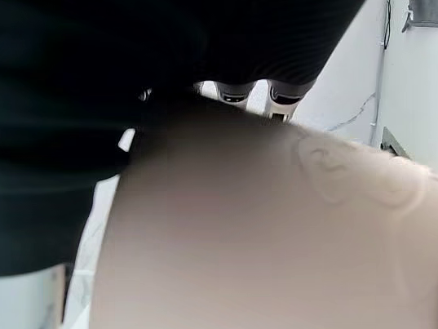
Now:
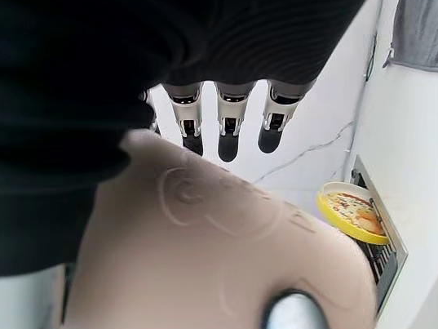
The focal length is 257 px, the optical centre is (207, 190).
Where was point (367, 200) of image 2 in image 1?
hidden
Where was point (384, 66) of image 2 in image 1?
[403, 30]
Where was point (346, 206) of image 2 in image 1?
hidden
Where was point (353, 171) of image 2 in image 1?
[382, 145]
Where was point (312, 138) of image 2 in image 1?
[334, 117]
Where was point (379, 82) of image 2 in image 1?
[399, 49]
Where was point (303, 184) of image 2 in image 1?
hidden
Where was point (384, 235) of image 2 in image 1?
hidden
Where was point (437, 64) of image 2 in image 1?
out of view
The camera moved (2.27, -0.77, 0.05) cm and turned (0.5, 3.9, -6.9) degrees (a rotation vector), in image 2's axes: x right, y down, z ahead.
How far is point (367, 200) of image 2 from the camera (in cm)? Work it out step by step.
In image 1: hidden, so can't triangulate
Estimated depth ≈ 60.7 cm
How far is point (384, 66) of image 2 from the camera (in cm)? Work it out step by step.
In image 1: (403, 30)
Lens distortion: small
Without the rotation = (403, 30) rotated by (-0.5, -3.9, 6.9) degrees = (392, 63)
Parallax in x = 392 − 384 = 8 px, too small to triangulate
Estimated depth ≈ 60.4 cm
